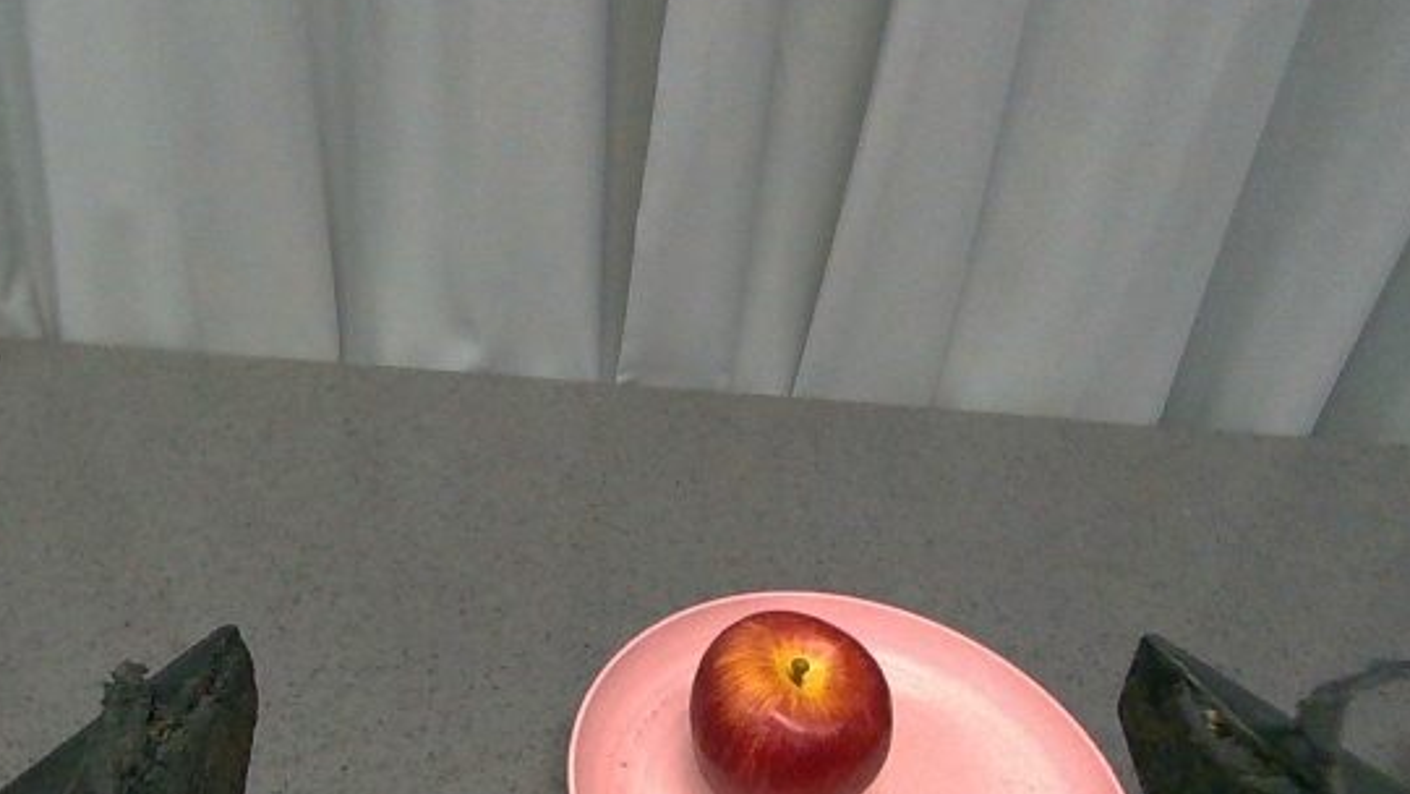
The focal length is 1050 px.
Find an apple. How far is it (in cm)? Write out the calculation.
Pixel: (792, 719)
Opposite edges: (707, 779), (868, 651)
Size in the image = sqrt((868 - 707)**2 + (779 - 651)**2) = 206 px
Real size ~ 8.1 cm
Distance = focal length * real size / size in the image = 1050 * 8.1 / 206 = 41.3 cm
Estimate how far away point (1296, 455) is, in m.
0.723
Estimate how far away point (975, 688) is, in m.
0.480
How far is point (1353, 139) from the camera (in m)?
0.638
